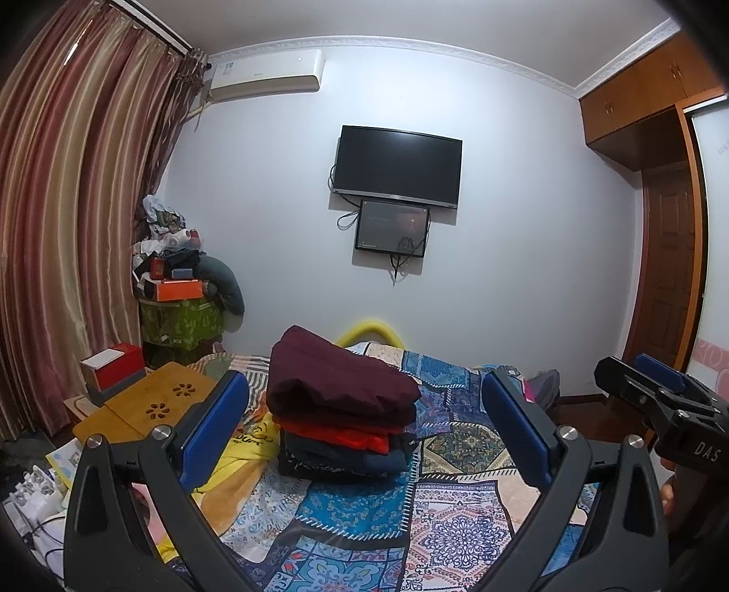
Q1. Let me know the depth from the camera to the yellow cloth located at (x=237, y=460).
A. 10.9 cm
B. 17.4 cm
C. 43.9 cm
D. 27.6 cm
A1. C.

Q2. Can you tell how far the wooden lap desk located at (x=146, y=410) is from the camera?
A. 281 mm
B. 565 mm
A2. B.

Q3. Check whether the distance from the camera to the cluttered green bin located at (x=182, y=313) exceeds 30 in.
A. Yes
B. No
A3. A.

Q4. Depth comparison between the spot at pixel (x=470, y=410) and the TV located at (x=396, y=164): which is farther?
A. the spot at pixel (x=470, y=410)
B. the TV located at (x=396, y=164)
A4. B.

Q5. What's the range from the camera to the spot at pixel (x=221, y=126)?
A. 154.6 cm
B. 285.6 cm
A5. A.

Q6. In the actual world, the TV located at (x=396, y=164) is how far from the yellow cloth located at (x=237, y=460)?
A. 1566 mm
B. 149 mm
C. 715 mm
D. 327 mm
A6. A.

